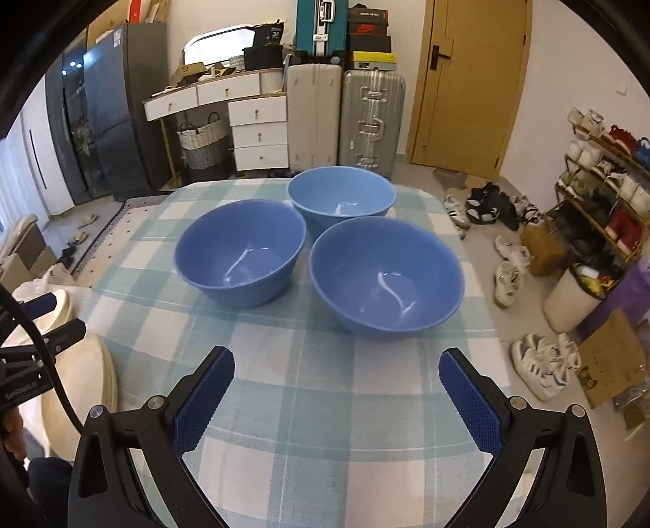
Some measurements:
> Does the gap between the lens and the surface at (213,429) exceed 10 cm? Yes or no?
Yes
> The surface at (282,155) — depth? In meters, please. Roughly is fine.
1.52 m
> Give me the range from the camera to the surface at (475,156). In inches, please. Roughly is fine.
77 in
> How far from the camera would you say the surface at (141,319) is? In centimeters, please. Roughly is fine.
31 cm
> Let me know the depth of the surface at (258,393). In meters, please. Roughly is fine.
0.26 m
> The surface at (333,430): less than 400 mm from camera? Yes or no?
Yes
